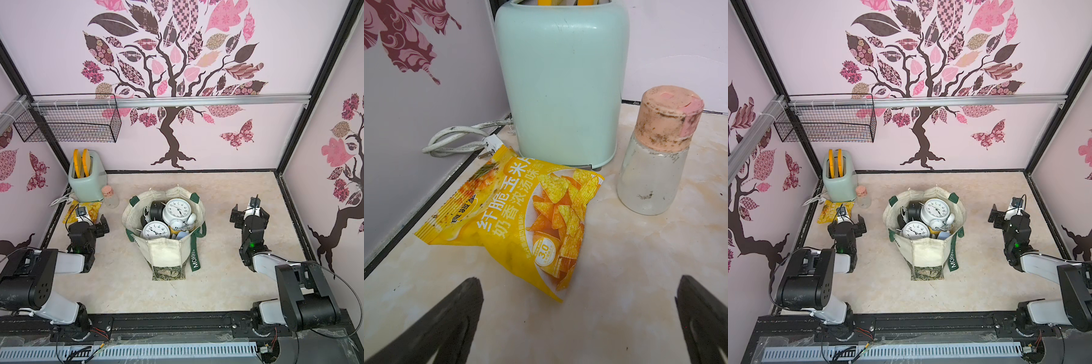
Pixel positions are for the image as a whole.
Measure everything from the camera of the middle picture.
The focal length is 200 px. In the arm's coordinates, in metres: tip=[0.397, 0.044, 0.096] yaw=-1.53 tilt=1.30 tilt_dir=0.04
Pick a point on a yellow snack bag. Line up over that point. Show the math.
Yellow snack bag: pixel (528, 216)
Where the gripper would land: (577, 334)
Error right in the image ≈ -0.040 m
Error up in the image ≈ 0.070 m
Image right, in the arm's axes = (cos(yaw), sin(yaw)) = (cos(-1.53), sin(-1.53)) = (0.041, -0.999)
Image up, in the arm's axes = (-sin(yaw), cos(yaw)) = (0.999, 0.041)
Move = error right × image right + error up × image up = -0.040 × (0.041, -0.999) + 0.070 × (0.999, 0.041) = (0.068, 0.043) m
New position = tip + move = (0.397, 0.044) + (0.068, 0.043) = (0.465, 0.087) m
Length of the move = √(0.068² + 0.043²) = 0.080 m
Lined up already (within 0.02 m)? 0.080 ≥ 0.02, so no
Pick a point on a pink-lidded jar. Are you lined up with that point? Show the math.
Pink-lidded jar: pixel (653, 164)
Where the gripper would land: (577, 334)
Error right in the image ≈ 0.069 m
Error up in the image ≈ 0.102 m
Image right, in the arm's axes = (cos(yaw), sin(yaw)) = (cos(-1.53), sin(-1.53)) = (0.041, -0.999)
Image up, in the arm's axes = (-sin(yaw), cos(yaw)) = (0.999, 0.041)
Move = error right × image right + error up × image up = 0.069 × (0.041, -0.999) + 0.102 × (0.999, 0.041) = (0.105, -0.065) m
New position = tip + move = (0.397, 0.044) + (0.105, -0.065) = (0.502, -0.021) m
Length of the move = √(0.105² + (-0.065)²) = 0.123 m
Lined up (within 0.02 m)? 0.123 ≥ 0.02, so no
